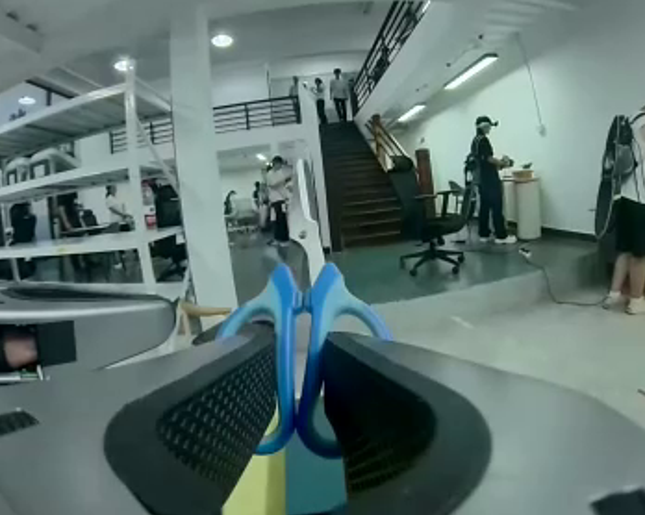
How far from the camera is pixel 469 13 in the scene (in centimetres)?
171.3

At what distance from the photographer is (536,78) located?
2319mm

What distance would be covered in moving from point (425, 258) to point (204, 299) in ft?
6.224

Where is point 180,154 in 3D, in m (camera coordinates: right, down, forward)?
(-0.904, -0.623, 1.545)

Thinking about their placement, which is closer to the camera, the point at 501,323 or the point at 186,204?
the point at 186,204

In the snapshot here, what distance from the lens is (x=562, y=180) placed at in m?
2.461

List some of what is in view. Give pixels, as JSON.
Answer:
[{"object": "scissors", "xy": [295, 356]}]

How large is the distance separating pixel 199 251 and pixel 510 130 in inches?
152.14

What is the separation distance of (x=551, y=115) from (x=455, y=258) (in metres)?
1.981

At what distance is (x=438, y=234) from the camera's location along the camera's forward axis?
239.9 cm

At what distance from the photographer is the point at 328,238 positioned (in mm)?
3604

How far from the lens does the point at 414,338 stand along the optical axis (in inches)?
78.28

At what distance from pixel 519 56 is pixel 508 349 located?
3271 millimetres

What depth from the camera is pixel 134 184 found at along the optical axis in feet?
3.742

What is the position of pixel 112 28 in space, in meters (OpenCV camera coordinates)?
(-1.580, -1.607, 1.279)

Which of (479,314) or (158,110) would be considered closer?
(158,110)

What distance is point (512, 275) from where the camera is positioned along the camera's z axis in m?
2.070

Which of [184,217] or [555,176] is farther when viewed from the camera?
[555,176]
